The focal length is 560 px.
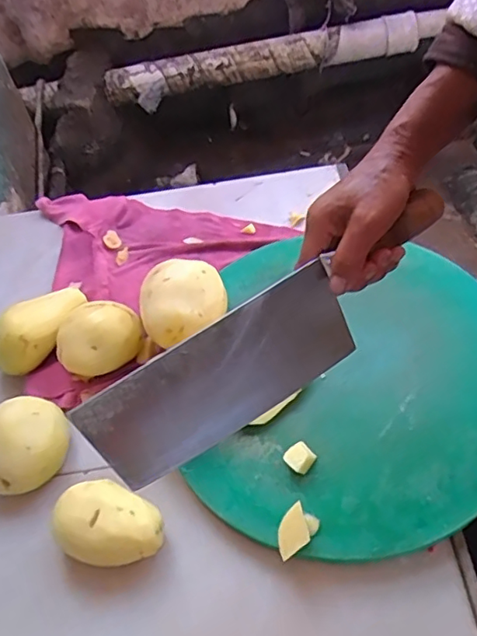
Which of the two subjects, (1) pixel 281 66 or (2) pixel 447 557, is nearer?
(2) pixel 447 557

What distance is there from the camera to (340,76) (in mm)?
1944

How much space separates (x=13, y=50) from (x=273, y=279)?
1.554 meters

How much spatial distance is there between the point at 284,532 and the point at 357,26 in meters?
1.594

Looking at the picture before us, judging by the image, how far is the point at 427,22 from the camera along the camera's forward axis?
1.650 meters

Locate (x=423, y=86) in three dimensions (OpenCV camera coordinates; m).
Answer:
(0.141, -0.175, 0.421)

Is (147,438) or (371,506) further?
(371,506)

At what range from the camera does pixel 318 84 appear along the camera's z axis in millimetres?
1950

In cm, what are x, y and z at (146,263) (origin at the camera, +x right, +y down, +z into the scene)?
(-12.8, -7.7, 80.1)

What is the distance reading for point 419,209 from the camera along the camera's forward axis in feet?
1.447

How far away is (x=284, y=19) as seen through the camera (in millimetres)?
1692

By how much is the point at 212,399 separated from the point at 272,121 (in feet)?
5.662

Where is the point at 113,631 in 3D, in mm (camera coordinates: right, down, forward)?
(-118, 300, 535)

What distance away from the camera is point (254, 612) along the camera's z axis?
1.719 feet

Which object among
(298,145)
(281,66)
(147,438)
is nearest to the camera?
(147,438)

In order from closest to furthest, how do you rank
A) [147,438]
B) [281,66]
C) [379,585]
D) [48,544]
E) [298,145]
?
[147,438] < [379,585] < [48,544] < [281,66] < [298,145]

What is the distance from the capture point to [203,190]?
2.843ft

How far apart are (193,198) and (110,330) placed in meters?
0.292

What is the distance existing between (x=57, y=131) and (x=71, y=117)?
59mm

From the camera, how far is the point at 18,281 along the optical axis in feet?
2.767

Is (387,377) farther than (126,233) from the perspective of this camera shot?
No

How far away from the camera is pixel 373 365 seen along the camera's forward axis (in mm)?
620

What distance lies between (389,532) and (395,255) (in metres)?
0.266
